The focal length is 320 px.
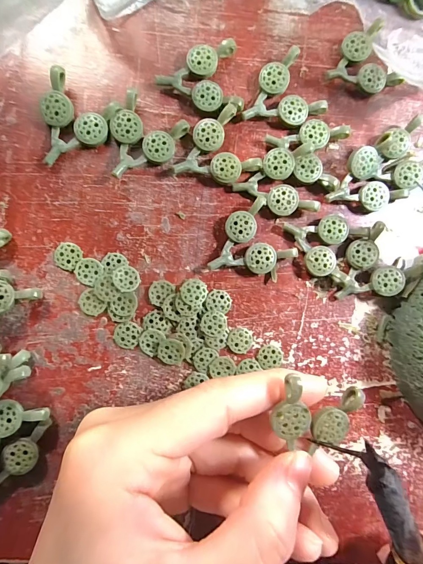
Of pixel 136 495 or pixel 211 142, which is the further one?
pixel 211 142

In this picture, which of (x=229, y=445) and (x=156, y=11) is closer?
(x=229, y=445)

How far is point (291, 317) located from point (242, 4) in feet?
0.493

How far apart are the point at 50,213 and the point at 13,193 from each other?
0.018 metres

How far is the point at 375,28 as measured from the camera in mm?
150

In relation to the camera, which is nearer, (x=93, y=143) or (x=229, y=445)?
(x=229, y=445)

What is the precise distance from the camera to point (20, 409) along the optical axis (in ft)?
0.423

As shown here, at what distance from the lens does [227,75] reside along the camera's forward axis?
0.494ft

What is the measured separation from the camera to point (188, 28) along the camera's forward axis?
5.88 inches

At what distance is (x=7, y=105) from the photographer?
0.460ft

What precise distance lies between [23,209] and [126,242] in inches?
1.82

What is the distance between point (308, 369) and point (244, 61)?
0.488ft

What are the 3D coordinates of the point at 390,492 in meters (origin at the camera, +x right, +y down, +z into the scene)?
(0.049, 0.058, 0.088)

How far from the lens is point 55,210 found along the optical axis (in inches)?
5.52

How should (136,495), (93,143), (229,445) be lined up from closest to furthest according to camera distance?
(136,495) < (229,445) < (93,143)

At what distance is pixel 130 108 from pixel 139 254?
0.063 meters

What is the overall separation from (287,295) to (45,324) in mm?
109

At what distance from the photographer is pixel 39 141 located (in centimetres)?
14.0

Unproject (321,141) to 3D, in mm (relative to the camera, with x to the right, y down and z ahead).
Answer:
(51, -65, 148)

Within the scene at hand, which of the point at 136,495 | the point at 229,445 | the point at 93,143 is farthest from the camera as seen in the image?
the point at 93,143

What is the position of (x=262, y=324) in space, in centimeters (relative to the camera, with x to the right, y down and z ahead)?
(2.4, 2.0, 14.8)

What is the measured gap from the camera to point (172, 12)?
14.9cm

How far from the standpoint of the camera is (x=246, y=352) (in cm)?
14.6
